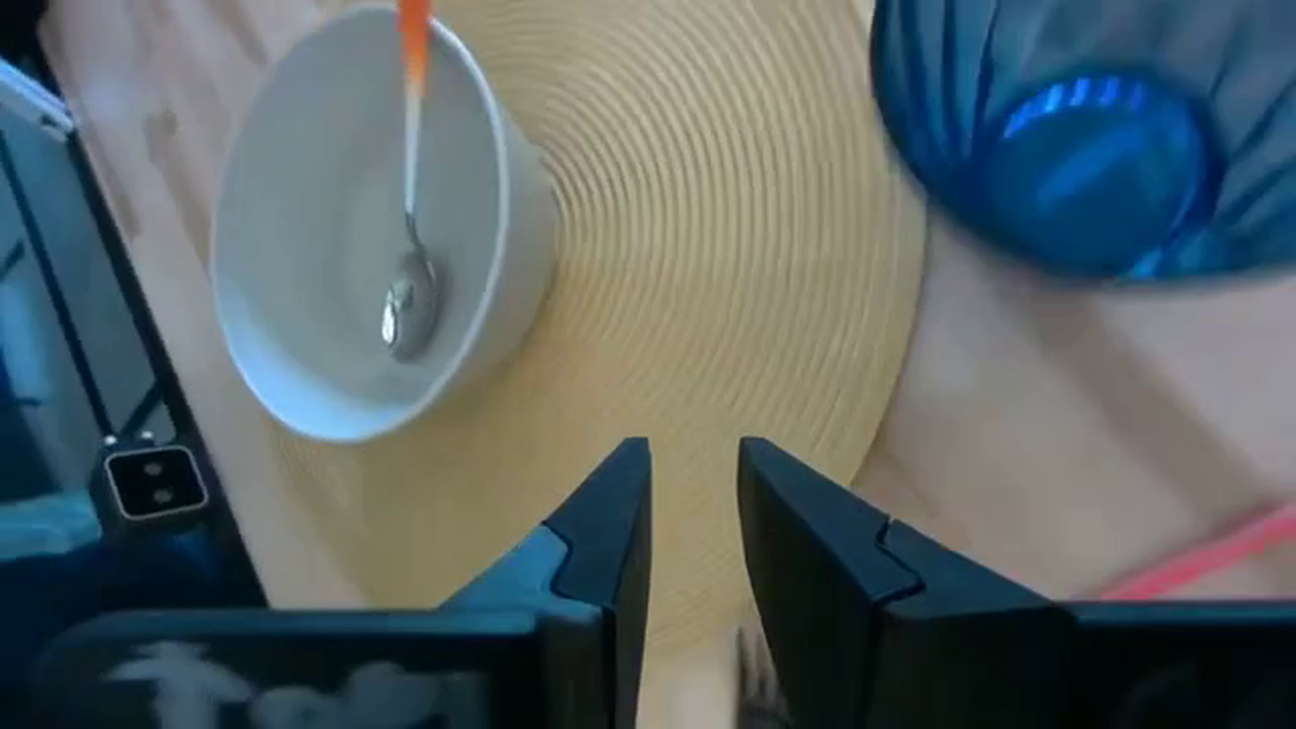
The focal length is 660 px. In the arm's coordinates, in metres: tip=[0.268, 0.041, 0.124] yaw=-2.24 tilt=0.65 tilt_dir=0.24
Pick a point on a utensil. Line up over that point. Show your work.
Utensil: pixel (412, 302)
Going straight down, the gripper lands at: (874, 424)
Error right in the picture ≈ -0.209 m
Error up in the picture ≈ 0.050 m
Picture right, in the arm's axes = (cos(yaw), sin(yaw)) = (cos(-2.24), sin(-2.24)) = (-0.620, -0.784)
Picture up, in the arm's axes = (-sin(yaw), cos(yaw)) = (0.784, -0.620)
Move = error right × picture right + error up × picture up = -0.209 × (-0.620, -0.784) + 0.050 × (0.784, -0.620) = (0.169, 0.133) m
New position = tip + move = (0.268, 0.041) + (0.169, 0.133) = (0.437, 0.174) m
Length of the move = √(0.169² + 0.133²) = 0.215 m
Lined up before moving (within 0.02 m)? 0.215 ≥ 0.02, so no
